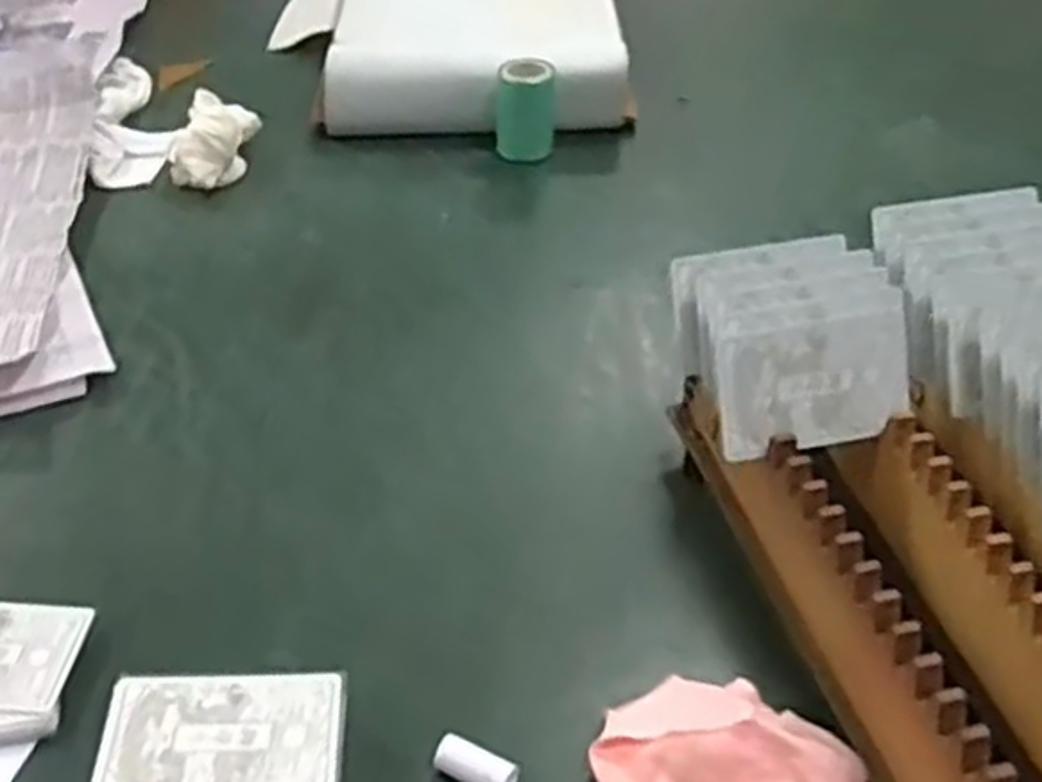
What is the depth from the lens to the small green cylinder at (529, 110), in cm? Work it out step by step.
Opposite edges: (525, 57), (525, 164)
Actual span across the view ≈ 7.7 cm
Span in pixels = 164 − 57 = 107 px
Focal length ≈ 1130 px
Distance = focal length × actual span / span in pixels = 1130 × 7.7 / 107 = 81.3 cm
